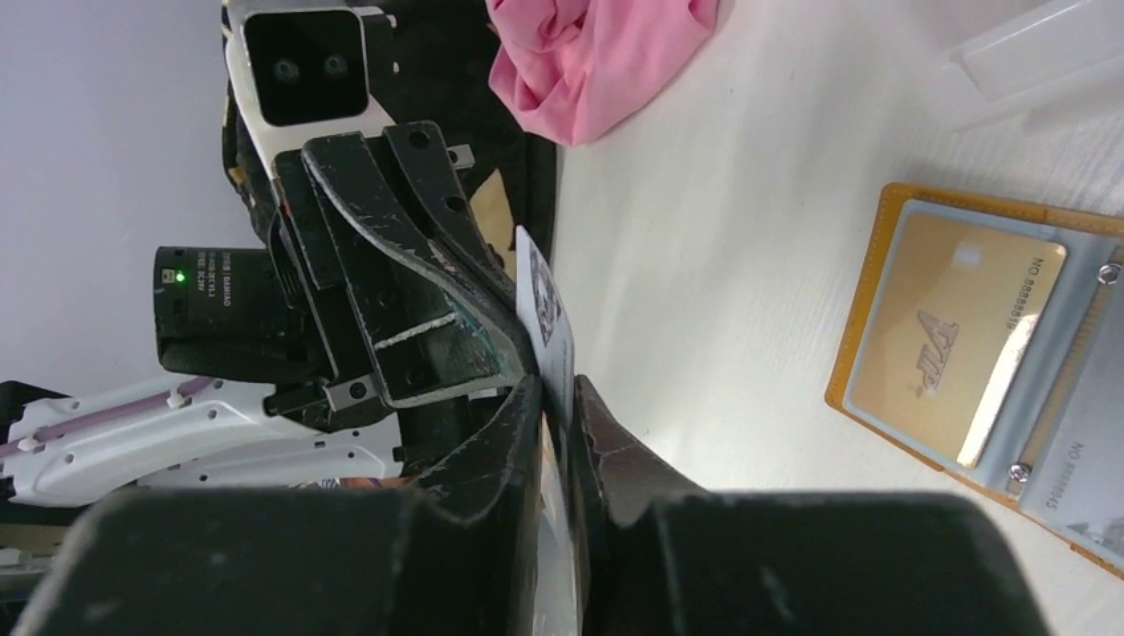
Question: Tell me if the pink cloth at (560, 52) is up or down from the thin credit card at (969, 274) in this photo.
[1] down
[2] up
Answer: 2

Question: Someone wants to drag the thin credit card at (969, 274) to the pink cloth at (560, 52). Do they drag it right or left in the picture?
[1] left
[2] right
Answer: 1

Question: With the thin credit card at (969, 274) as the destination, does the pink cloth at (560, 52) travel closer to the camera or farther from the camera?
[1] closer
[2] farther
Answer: 1

